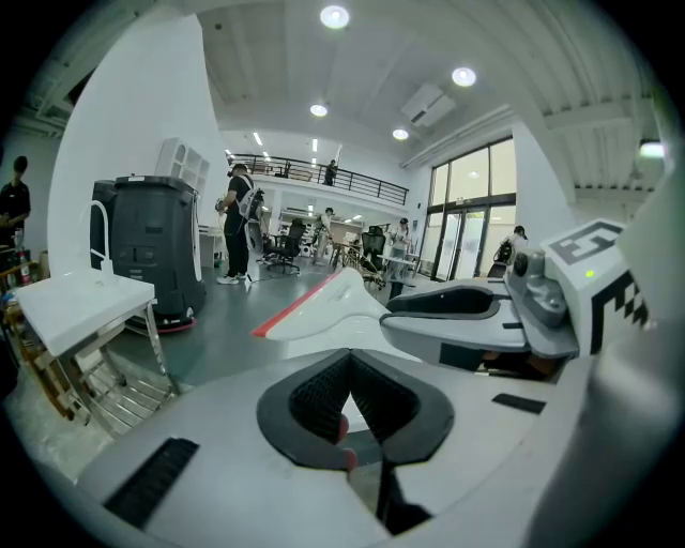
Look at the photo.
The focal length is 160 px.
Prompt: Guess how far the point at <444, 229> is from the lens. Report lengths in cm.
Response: Around 469.3 cm.

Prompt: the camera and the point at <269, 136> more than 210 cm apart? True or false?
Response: True.

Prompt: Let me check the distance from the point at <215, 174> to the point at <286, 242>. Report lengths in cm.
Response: Around 195.1 cm.

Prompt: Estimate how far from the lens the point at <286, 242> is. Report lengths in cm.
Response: Around 301.4 cm.

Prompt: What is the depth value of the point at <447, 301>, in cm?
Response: Around 13.1 cm.

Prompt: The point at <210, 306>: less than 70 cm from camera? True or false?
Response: False.

